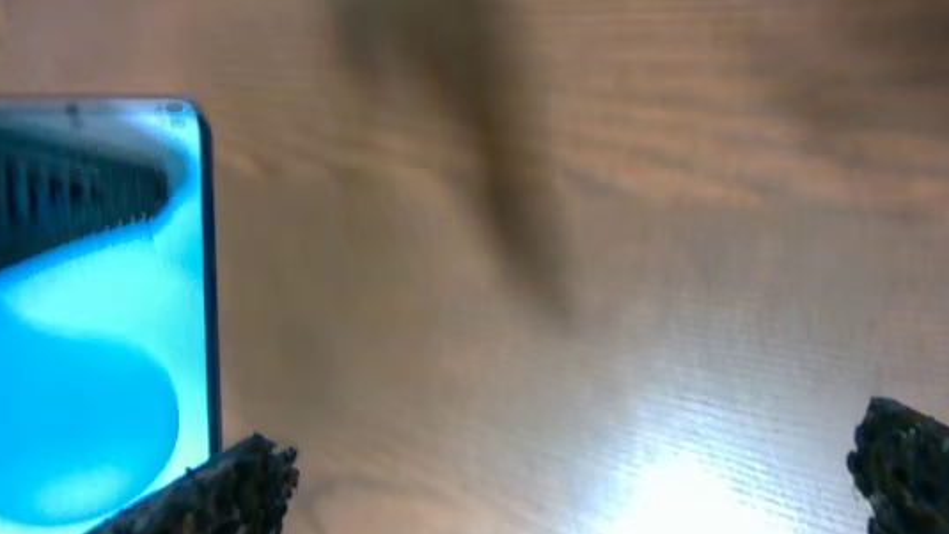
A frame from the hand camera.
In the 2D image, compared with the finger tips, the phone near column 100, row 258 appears higher.
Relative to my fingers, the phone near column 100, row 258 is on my left.
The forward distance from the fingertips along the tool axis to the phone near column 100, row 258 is 3.4 in.
